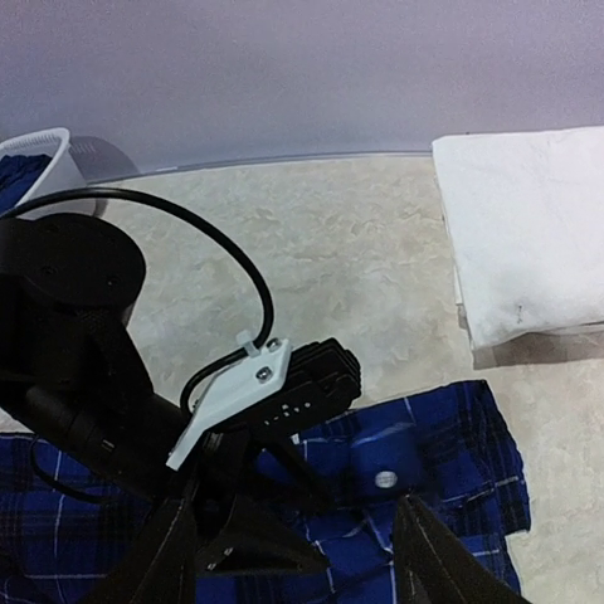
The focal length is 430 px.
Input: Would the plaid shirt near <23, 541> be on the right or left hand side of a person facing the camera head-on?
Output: Right
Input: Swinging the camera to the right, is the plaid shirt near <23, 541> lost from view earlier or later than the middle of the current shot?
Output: Earlier
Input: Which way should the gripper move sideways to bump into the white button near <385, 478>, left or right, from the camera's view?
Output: Right
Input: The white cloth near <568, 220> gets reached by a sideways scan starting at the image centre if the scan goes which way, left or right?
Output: Right
